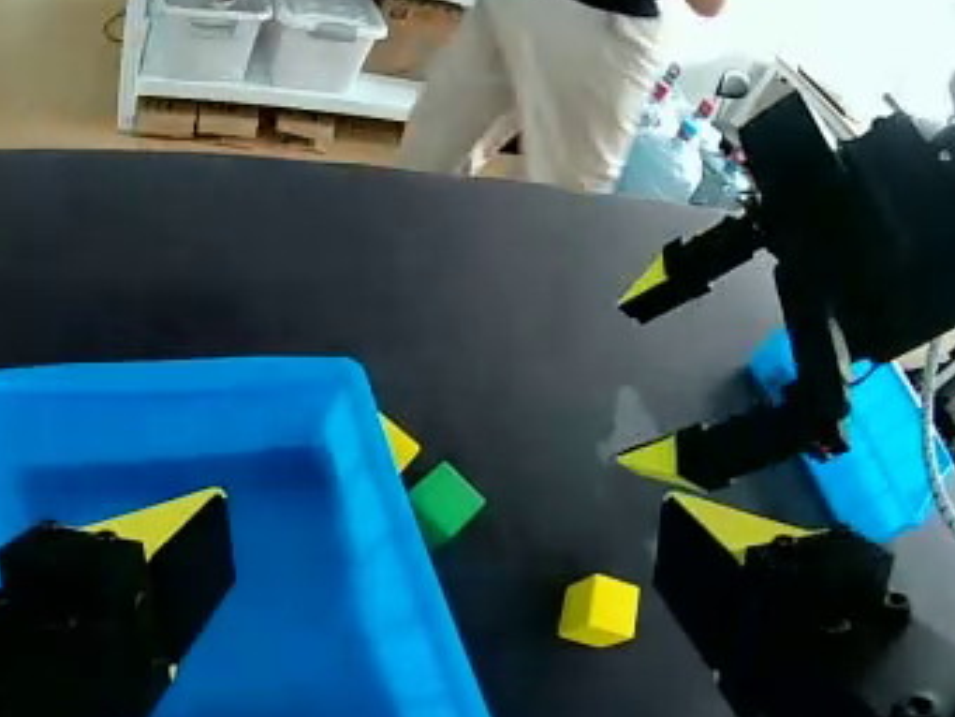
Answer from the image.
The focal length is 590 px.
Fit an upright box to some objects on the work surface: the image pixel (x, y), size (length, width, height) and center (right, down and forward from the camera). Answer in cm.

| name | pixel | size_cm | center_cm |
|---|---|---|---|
| yellow cube | [596, 611] | [3.7, 3.3, 2.8] | [6.4, 13.9, 29.5] |

